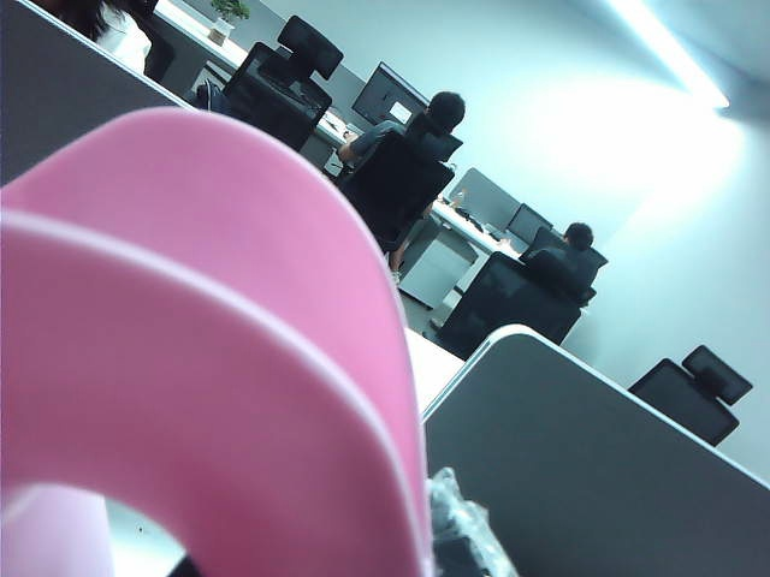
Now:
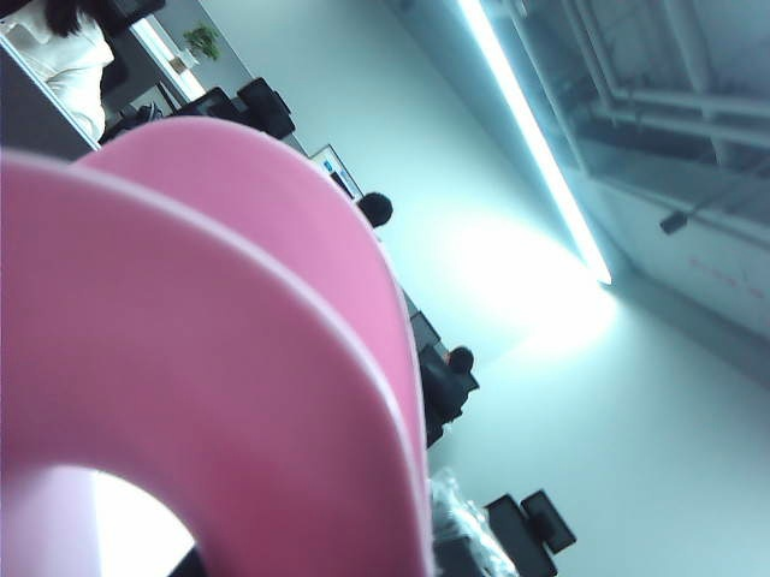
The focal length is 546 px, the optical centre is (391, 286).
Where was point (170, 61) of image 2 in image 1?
[208, 36]
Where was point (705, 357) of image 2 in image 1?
out of view
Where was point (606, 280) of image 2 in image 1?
[723, 105]
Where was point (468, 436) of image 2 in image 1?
[607, 313]
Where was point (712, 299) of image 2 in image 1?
out of view
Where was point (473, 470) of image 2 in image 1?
[621, 345]
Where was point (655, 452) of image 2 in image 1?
out of view
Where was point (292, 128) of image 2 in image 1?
[341, 57]
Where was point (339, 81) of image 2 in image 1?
out of view
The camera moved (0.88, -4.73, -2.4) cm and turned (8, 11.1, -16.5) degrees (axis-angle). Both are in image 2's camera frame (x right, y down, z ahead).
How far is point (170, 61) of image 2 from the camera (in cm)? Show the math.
Match in image 1: (208, 36)
Lens distortion: small
Corrected for the turn = (208, 36) rotated by (-8, -11.1, 16.5) degrees = (170, 52)
Disparity in y = 52 - 61 = -9 px, too small to triangulate
Depth by eye ≈ 326.3 cm
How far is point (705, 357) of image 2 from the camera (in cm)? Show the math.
Match in image 1: out of view, so can't triangulate
Depth by eye ≈ 340.3 cm
